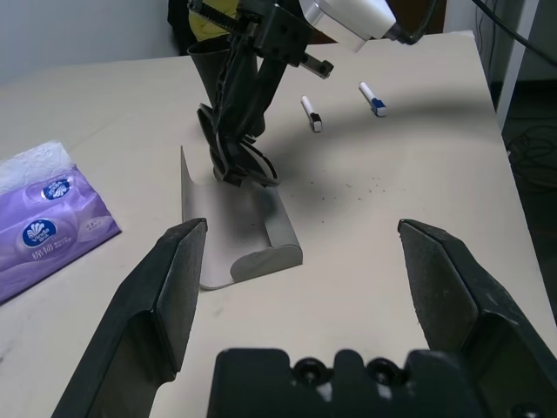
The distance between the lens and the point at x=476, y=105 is 41 cm.
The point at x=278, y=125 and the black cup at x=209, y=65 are 12 cm apart.
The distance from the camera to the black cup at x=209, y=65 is 37 cm.
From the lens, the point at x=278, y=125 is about 46 cm away.
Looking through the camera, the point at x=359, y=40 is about 25 cm away.
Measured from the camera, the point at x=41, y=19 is 138 cm away.
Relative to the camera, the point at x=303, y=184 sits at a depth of 35 cm.
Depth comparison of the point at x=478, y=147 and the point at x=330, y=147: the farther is the point at x=330, y=147.
